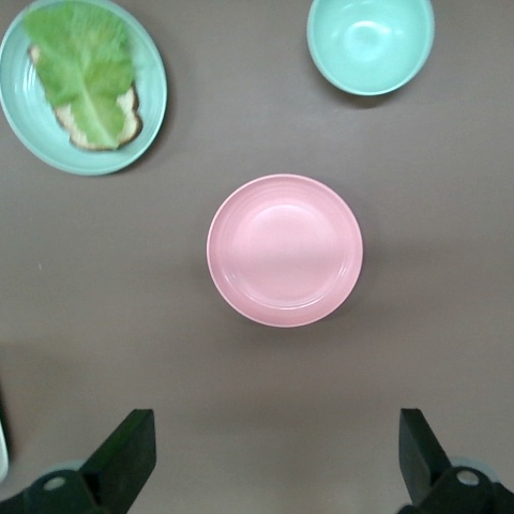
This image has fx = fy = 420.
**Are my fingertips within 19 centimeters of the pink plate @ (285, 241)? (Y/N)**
N.

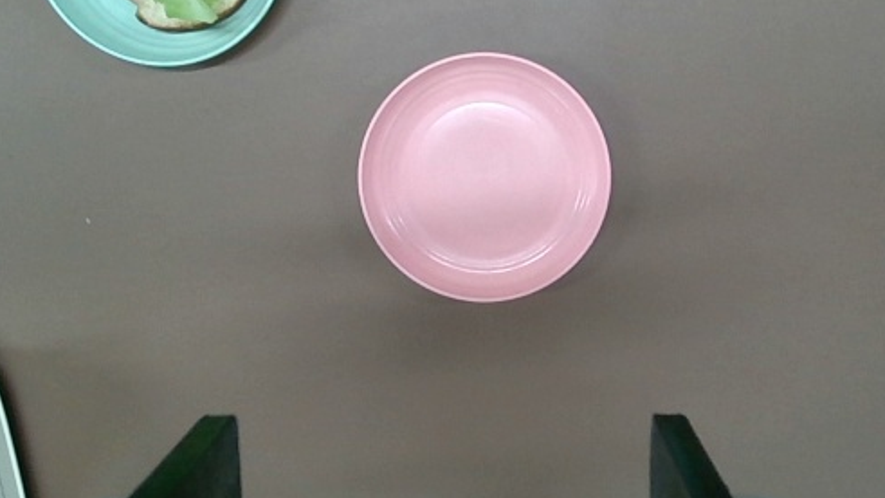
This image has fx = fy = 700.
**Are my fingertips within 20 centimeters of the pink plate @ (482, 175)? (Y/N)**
N.

